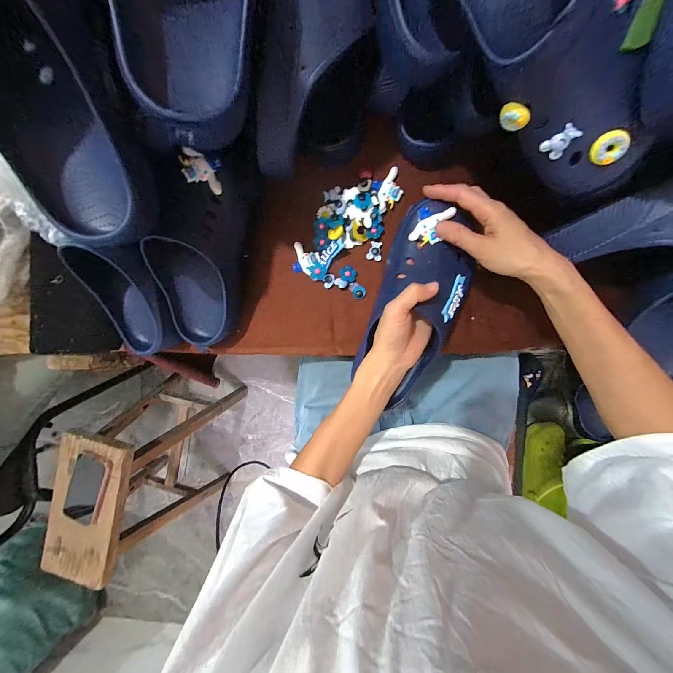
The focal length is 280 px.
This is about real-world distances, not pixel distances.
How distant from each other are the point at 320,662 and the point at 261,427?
1050 mm

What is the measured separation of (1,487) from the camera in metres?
0.759

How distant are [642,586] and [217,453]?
4.137 ft

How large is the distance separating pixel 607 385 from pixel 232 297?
0.463 m

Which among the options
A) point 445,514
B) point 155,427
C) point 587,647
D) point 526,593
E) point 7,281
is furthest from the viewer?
point 155,427

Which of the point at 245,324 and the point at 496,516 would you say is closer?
the point at 496,516

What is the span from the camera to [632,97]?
215 millimetres

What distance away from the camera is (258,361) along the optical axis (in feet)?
3.562

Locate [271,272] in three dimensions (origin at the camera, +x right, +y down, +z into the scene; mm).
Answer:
(-97, -95, 423)

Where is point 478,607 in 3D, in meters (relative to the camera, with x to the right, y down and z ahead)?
(0.095, 0.182, 0.190)

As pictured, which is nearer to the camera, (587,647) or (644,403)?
(587,647)

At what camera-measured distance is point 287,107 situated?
28.2 centimetres

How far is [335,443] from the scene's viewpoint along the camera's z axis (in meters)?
0.345

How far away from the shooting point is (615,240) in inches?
11.46

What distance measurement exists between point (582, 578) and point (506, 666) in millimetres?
117

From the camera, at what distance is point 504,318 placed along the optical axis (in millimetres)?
392

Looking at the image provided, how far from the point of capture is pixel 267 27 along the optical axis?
24.4 cm

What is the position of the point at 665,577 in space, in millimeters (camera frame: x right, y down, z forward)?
(247, 181, 213)

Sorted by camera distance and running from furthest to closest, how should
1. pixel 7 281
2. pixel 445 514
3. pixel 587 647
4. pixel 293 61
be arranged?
pixel 7 281 → pixel 445 514 → pixel 293 61 → pixel 587 647

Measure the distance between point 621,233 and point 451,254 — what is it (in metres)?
0.158

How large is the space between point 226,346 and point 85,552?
2.284ft

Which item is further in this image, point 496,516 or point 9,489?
point 9,489

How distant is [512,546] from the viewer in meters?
0.255
